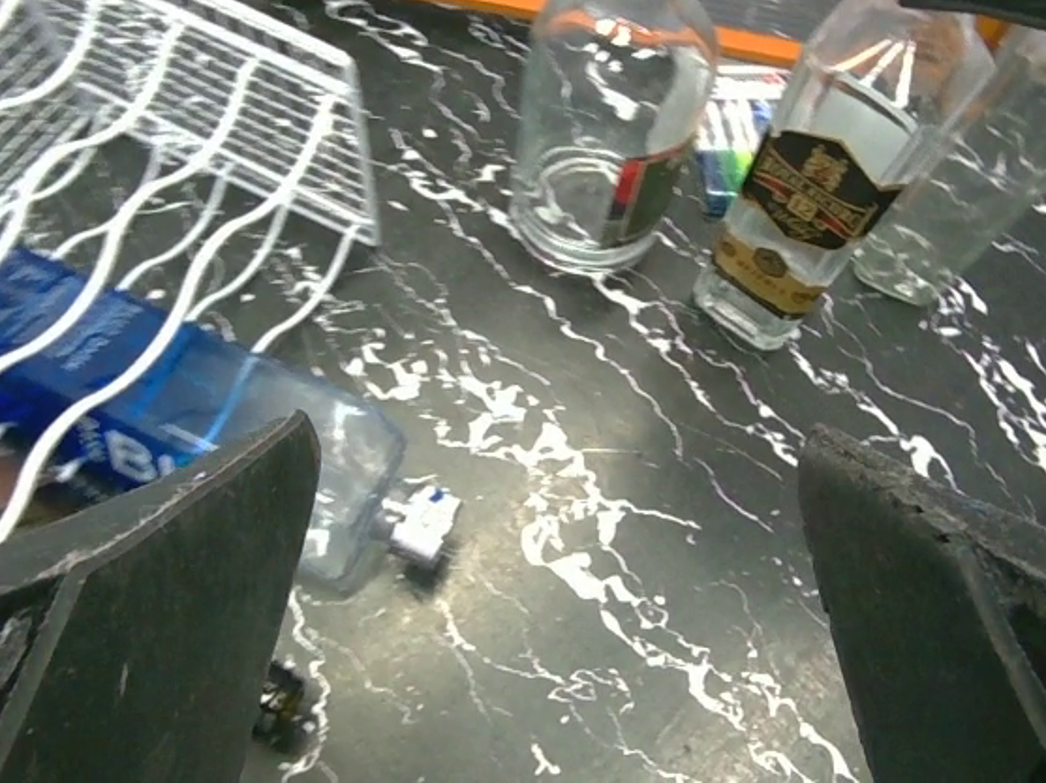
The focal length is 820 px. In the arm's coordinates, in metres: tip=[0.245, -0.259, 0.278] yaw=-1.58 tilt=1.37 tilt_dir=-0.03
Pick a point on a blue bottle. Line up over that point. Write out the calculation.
Blue bottle: at (211, 393)
Where the gripper would land: (474, 644)
Gap right in the image ~ -0.122 m
Gap up in the image ~ 0.089 m
Image right, in the arm's axes = (cos(yaw), sin(yaw)) = (cos(-1.58), sin(-1.58)) = (-0.009, -1.000)
Image up, in the arm's axes = (-sin(yaw), cos(yaw)) = (1.000, -0.009)
Move = gap right * image right + gap up * image up = -0.122 * (-0.009, -1.000) + 0.089 * (1.000, -0.009) = (0.090, 0.121) m
New position = tip + move = (0.245, -0.259) + (0.090, 0.121) = (0.335, -0.138) m
Length of the move = sqrt(0.090**2 + 0.121**2) = 0.151 m
Already lined up (within 0.02 m)? 0.151 >= 0.02, so no
